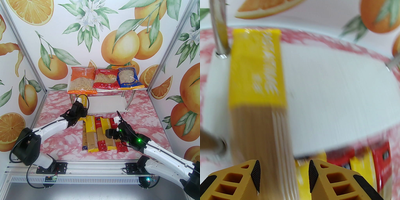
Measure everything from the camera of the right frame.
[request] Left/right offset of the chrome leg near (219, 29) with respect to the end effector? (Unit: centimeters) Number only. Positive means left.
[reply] 8.2
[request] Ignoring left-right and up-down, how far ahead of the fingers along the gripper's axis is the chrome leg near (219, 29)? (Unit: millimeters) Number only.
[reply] 122
